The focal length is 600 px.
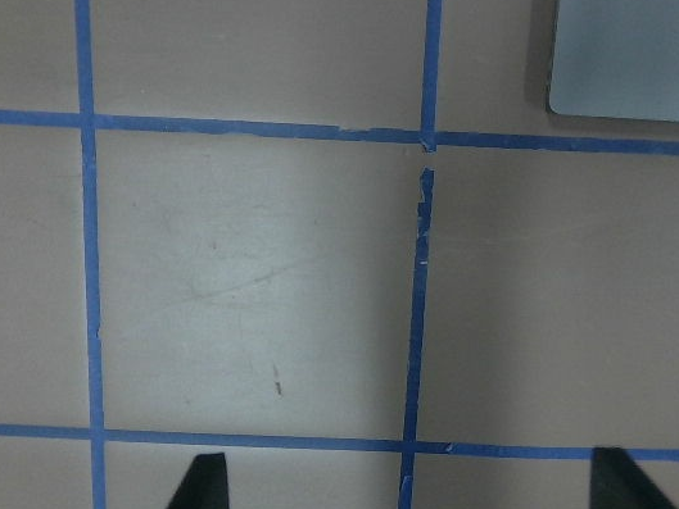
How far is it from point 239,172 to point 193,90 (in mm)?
65

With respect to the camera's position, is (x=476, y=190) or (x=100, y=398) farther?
(x=100, y=398)

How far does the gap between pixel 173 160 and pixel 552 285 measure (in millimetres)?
292

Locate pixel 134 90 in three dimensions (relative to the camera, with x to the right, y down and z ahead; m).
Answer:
(-0.144, -0.115, 0.421)

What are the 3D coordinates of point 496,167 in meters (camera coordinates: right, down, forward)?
(0.113, -0.063, 0.425)

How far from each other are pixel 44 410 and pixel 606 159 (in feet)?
1.52

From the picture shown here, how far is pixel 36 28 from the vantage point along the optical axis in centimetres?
41.4

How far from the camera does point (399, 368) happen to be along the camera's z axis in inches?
17.96

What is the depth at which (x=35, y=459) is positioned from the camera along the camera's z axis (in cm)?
47.7

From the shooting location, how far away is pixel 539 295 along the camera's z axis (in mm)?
443

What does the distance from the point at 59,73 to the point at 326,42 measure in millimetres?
187

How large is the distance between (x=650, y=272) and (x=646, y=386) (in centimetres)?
9.1

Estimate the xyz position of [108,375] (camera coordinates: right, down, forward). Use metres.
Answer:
(-0.176, 0.092, 0.462)

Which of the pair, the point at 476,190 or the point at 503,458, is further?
the point at 503,458

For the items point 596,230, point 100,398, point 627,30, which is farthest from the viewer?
point 100,398

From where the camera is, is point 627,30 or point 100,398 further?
point 100,398

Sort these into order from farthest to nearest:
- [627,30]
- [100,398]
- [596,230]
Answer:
[100,398] > [596,230] > [627,30]

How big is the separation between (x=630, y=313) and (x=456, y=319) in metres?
0.13

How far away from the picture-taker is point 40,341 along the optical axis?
45.8 cm

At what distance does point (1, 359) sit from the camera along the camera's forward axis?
1.513ft

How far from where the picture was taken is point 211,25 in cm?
41.1

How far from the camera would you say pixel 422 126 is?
42.1 cm

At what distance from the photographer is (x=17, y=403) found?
0.47 metres
